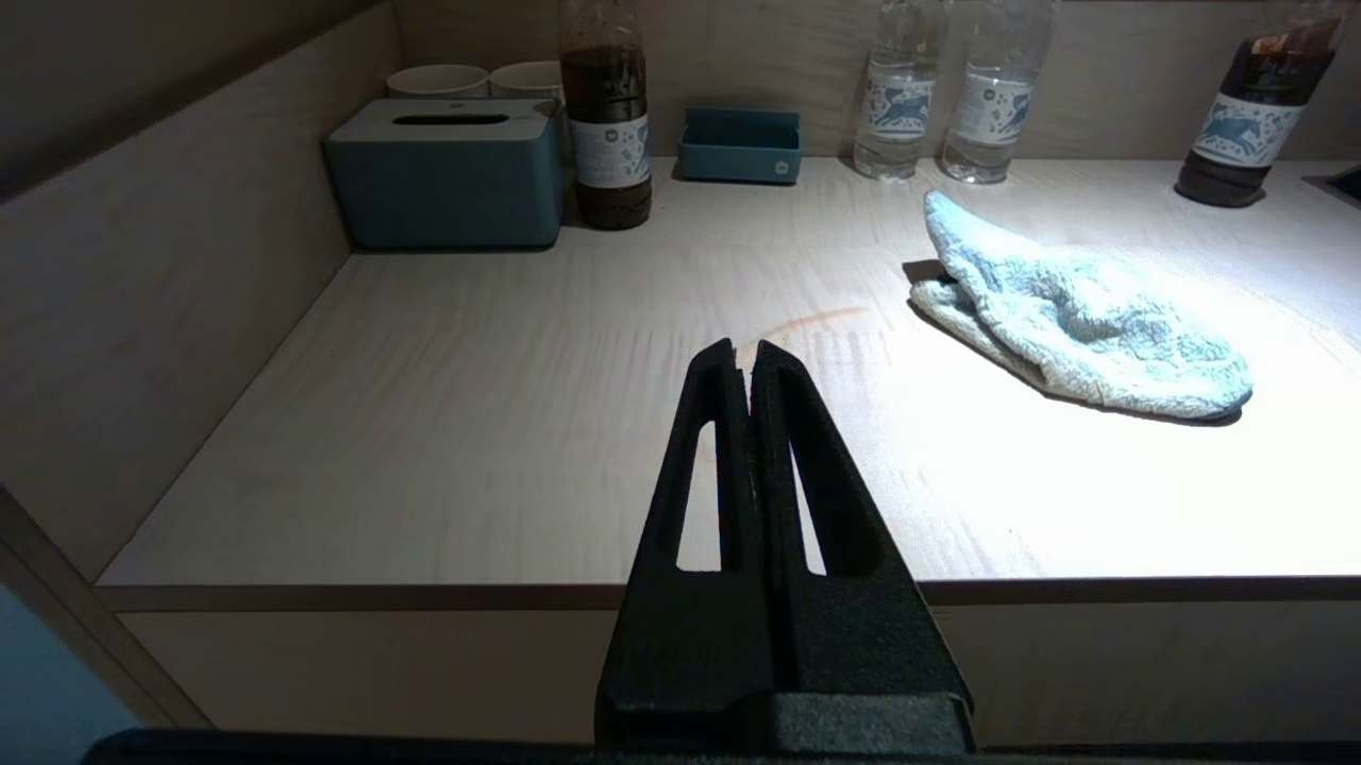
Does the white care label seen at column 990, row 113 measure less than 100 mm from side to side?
Yes.
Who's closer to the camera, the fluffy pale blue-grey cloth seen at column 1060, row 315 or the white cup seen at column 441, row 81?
The fluffy pale blue-grey cloth is nearer the lens.
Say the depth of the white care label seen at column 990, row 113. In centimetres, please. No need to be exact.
About 63 cm from the camera.
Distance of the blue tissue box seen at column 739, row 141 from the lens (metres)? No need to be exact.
0.67 m or so.
